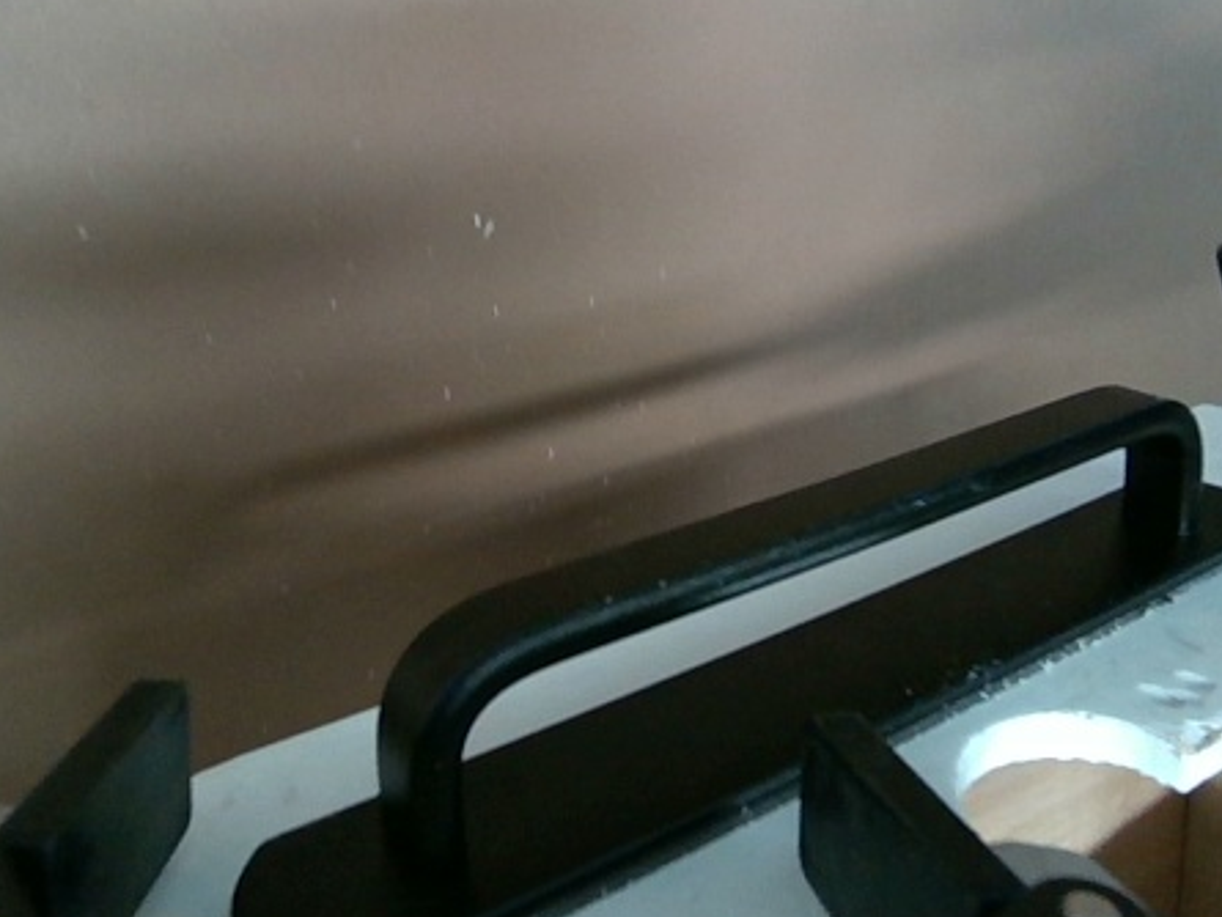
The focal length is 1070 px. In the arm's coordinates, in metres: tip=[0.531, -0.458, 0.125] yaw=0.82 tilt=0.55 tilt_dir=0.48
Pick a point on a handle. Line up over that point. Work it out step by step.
Handle: at (503, 635)
Where the gripper would land: (504, 707)
Offset right in the image ≈ -0.006 m
Offset up in the image ≈ 0.022 m
Image right, in the arm's axes = (cos(yaw), sin(yaw)) = (cos(0.82), sin(0.82)) = (0.682, 0.731)
Image up, in the arm's axes = (-sin(yaw), cos(yaw)) = (-0.731, 0.682)
Move = offset right * image right + offset up * image up = -0.006 * (0.682, 0.731) + 0.022 * (-0.731, 0.682) = (-0.020, 0.011) m
Target = tip + move = (0.531, -0.458) + (-0.020, 0.011) = (0.511, -0.447) m
Length of the move = sqrt((-0.020)^2 + 0.011^2) = 0.023 m
Lined up to begin with (within 0.02 m)? 0.023 >= 0.02, so no
